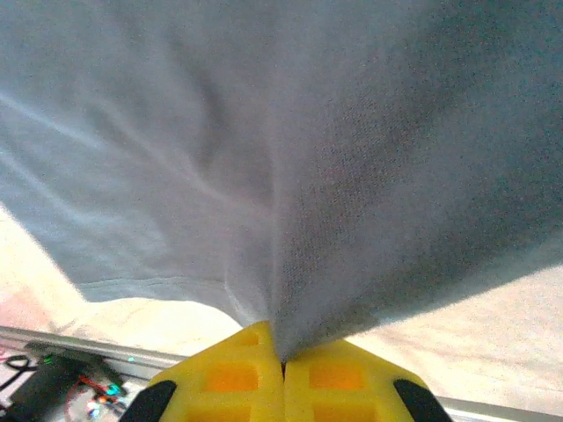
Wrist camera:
- estimated depth of the spot at (x=278, y=90): 0.108 m
- estimated depth of the spot at (x=247, y=123): 0.119 m
- estimated depth of the spot at (x=245, y=114): 0.117 m
- estimated depth of the spot at (x=253, y=360): 0.071 m
- estimated depth of the spot at (x=417, y=228): 0.106 m
- estimated depth of the spot at (x=231, y=192): 0.141 m
- depth reading for the spot at (x=259, y=295): 0.172 m
